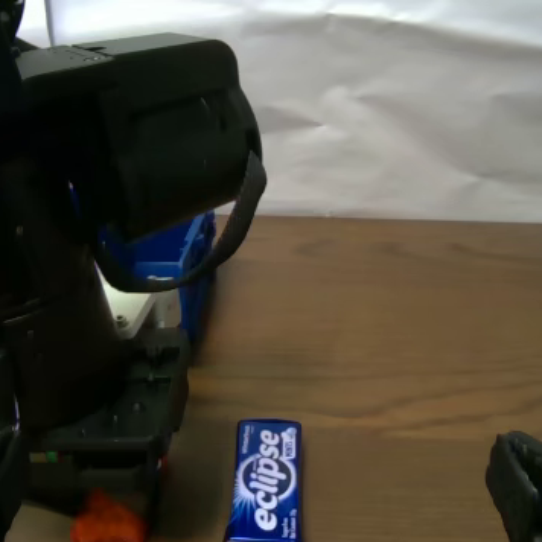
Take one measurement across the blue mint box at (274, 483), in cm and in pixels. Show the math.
True size ≈ 3.4 cm
Endpoints: (235, 483), (300, 483)
Size in pixels = 300 - 235 = 65 px
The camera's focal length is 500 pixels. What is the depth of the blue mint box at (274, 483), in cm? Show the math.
Distance = focal length × true size / size in pixels = 500 × 3.4 / 65 = 26.2 cm
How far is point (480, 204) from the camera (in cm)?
60.2
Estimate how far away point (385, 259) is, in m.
0.525
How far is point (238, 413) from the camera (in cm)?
33.7
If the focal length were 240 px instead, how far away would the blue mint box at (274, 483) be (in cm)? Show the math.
Distance = focal length × true size / size in pixels = 240 × 3.4 / 65 = 12.6 cm
